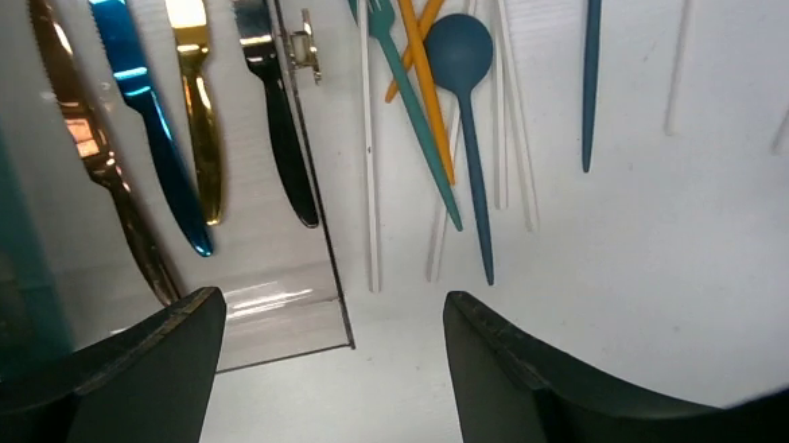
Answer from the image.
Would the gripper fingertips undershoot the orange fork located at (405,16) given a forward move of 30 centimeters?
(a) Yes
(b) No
(b)
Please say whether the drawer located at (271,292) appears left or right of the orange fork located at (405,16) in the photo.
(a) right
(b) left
(b)
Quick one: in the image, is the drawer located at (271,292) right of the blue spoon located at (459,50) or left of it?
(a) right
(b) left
(b)
